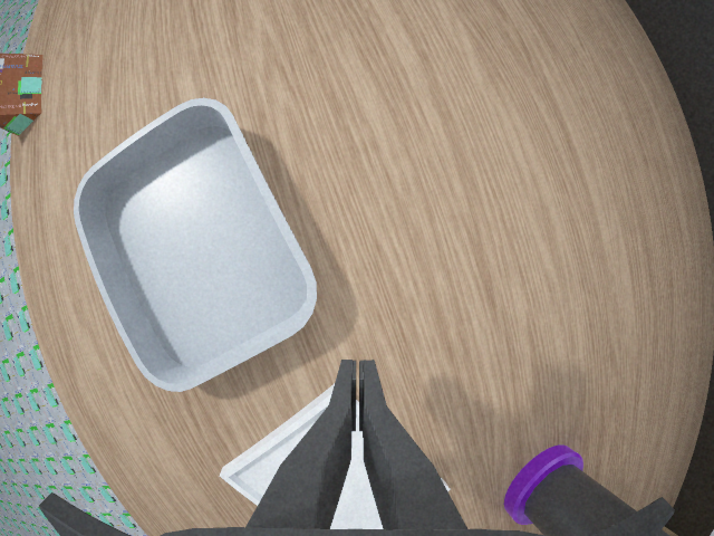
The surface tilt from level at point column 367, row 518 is 0°.
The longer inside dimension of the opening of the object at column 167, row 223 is 0.133 metres.
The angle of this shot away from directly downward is 8°.
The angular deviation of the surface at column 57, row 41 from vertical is 90°.
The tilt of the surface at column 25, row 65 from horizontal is 58°.
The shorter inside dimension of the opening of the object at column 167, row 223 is 0.106 metres.
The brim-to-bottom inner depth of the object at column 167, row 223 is 0.030 metres.
